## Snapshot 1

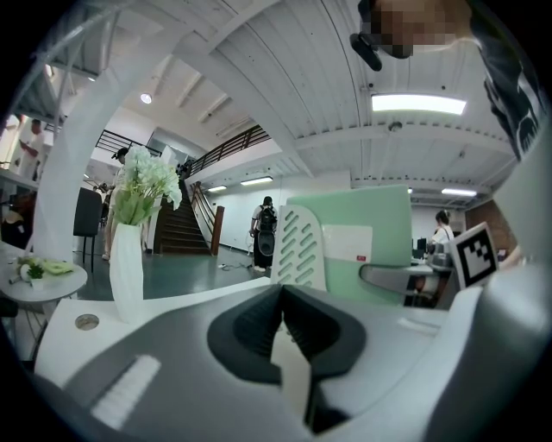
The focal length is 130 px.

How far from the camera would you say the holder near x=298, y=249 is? About 0.8 ft
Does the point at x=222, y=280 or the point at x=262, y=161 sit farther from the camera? The point at x=262, y=161
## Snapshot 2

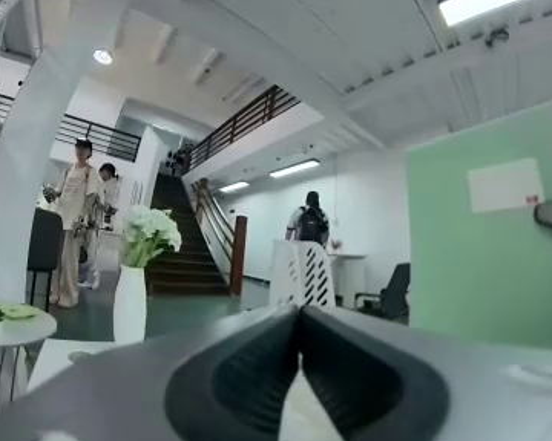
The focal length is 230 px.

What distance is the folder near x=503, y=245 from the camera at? About 0.6 ft
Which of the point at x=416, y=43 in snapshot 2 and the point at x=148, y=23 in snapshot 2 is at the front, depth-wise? The point at x=416, y=43 in snapshot 2
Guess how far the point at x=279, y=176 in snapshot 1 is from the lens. About 12.4 ft
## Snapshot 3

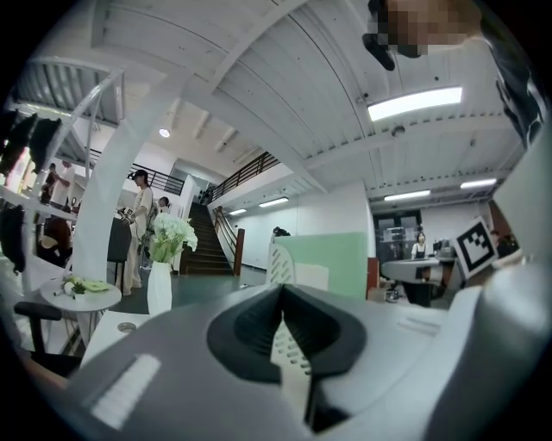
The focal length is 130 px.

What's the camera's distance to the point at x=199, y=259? About 9.8 ft
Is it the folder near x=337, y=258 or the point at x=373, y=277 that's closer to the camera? The folder near x=337, y=258
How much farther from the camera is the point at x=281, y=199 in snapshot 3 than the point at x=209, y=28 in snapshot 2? 6.8 ft
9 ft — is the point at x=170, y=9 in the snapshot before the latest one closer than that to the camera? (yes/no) Yes
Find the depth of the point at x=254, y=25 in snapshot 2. About 5.1 ft
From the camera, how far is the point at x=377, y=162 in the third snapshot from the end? About 7.7 ft
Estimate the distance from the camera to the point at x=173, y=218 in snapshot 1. About 9.8 ft
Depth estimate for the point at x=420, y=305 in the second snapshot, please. About 0.8 ft
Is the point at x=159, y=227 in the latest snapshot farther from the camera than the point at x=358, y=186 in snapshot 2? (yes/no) No
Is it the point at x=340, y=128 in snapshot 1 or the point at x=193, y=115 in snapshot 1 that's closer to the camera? The point at x=340, y=128 in snapshot 1
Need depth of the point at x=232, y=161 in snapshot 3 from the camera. About 23.1 ft
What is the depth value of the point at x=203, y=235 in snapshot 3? About 12.5 ft
